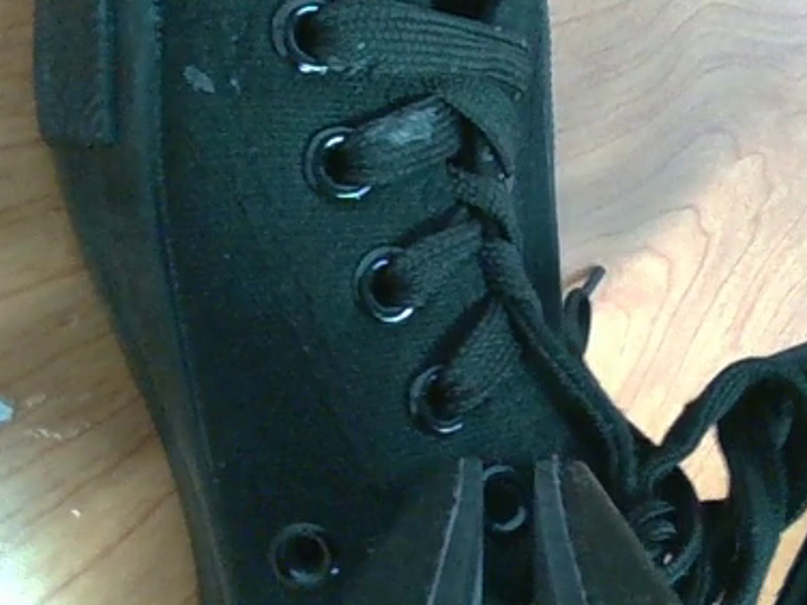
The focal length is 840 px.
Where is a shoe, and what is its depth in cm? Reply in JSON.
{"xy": [295, 67], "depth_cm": 10.2}
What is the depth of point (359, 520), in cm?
10.4
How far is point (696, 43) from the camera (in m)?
0.285
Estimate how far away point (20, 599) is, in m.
0.111
